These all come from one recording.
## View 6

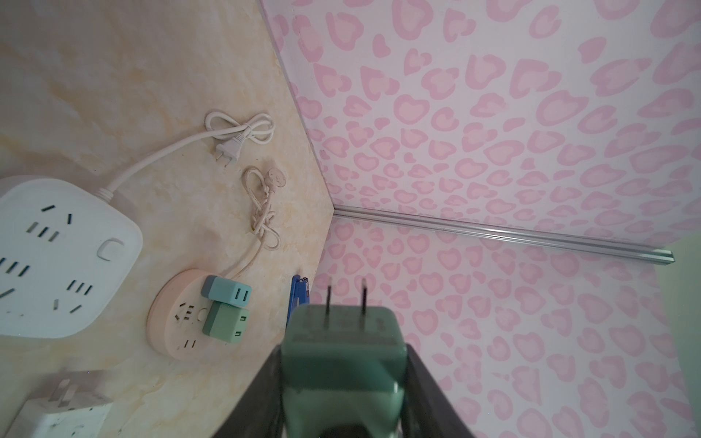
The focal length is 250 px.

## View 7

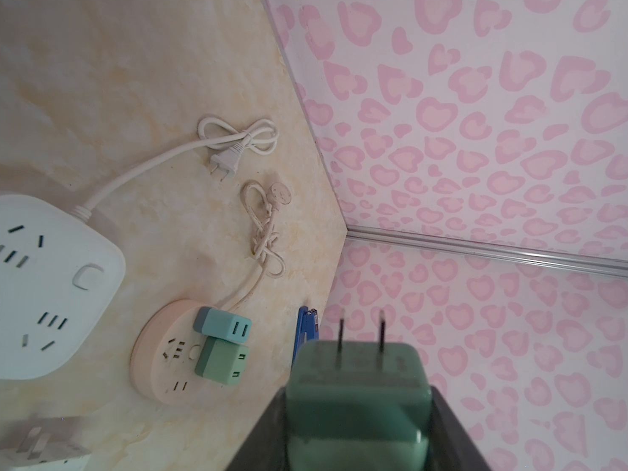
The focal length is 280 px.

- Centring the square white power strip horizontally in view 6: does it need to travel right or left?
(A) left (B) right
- (B) right
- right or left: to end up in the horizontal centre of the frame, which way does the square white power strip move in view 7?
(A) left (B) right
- (B) right
